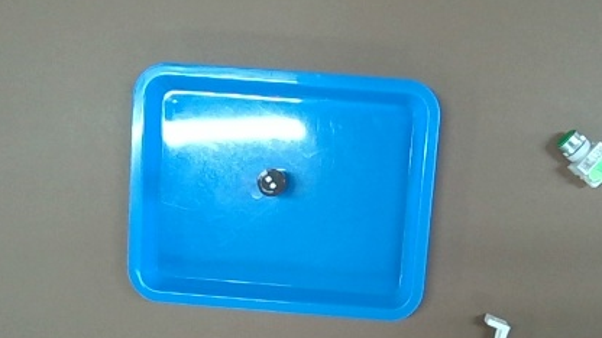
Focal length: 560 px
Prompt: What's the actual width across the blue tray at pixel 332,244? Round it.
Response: 13 inches

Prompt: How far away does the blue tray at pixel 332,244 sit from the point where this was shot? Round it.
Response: 26 inches

